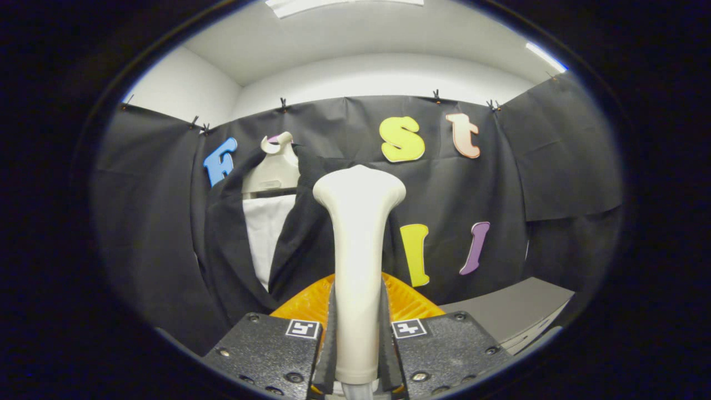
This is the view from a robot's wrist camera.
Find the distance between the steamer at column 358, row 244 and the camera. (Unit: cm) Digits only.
12

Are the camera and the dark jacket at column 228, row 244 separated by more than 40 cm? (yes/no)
no

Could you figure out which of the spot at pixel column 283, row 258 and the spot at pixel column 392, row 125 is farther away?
spot at pixel column 392, row 125

